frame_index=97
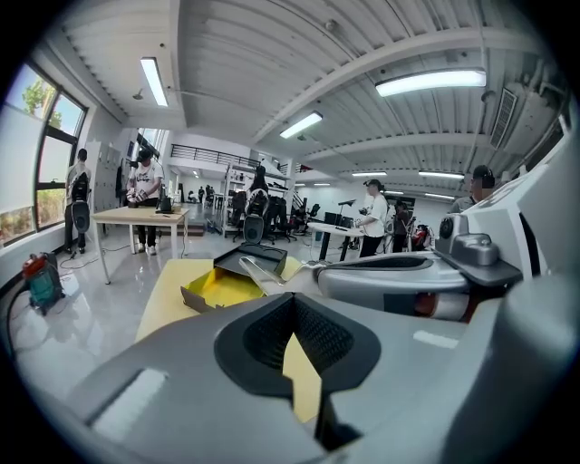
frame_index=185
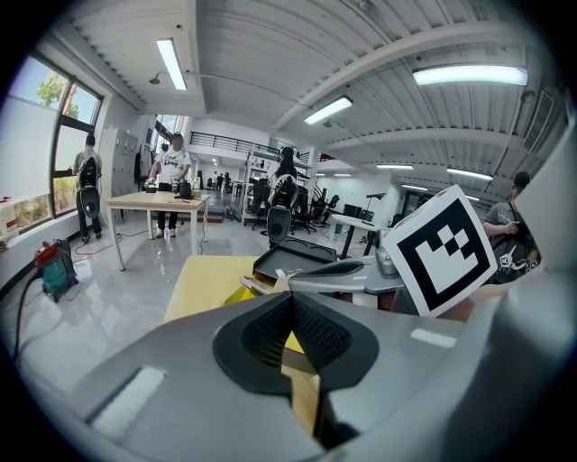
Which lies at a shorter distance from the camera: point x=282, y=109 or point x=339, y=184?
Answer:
point x=282, y=109
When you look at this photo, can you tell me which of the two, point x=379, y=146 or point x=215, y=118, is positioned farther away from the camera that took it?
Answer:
point x=379, y=146
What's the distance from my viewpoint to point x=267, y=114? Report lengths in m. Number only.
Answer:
7.40
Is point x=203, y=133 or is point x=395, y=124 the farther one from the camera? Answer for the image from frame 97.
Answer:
point x=203, y=133
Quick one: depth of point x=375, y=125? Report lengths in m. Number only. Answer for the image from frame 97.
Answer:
6.25
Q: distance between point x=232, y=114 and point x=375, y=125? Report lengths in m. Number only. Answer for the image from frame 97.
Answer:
8.58
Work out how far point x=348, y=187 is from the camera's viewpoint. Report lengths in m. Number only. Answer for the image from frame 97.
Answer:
14.71
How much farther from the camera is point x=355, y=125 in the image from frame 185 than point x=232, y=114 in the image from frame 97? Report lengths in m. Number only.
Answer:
1.09
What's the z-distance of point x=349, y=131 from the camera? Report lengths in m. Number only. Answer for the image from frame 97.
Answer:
7.57
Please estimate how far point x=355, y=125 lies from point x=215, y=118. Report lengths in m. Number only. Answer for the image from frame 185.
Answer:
9.77
